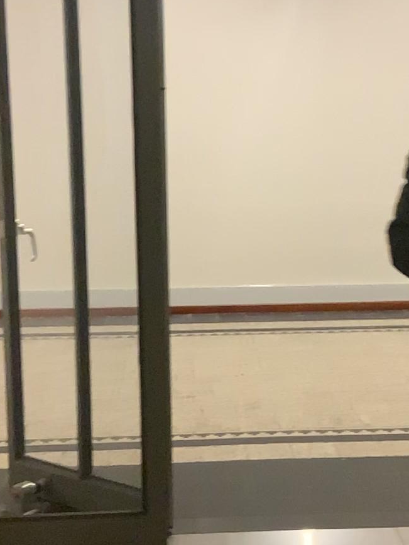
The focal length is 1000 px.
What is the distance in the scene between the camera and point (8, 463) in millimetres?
3672

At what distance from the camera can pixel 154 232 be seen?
131 inches

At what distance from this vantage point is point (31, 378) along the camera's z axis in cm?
440

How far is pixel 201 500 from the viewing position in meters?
3.88

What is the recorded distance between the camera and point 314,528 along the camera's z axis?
3.59 meters

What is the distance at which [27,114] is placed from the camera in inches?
185

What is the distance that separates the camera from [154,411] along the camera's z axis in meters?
3.41

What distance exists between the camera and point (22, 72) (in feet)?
15.4
